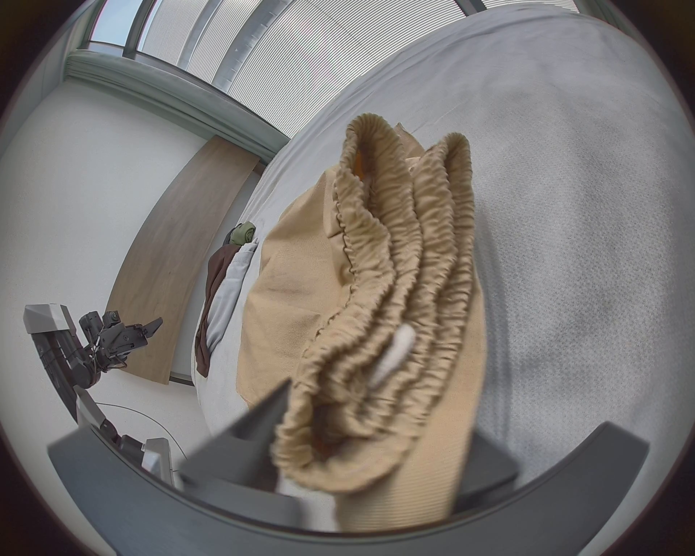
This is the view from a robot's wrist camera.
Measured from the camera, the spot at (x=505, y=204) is 7.8 cm away.
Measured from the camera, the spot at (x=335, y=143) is 30.7 cm away.
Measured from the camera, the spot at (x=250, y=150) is 108.4 cm away.
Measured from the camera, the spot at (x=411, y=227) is 7.5 cm away.
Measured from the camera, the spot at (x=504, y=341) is 6.2 cm away.
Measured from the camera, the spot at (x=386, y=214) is 7.8 cm away.
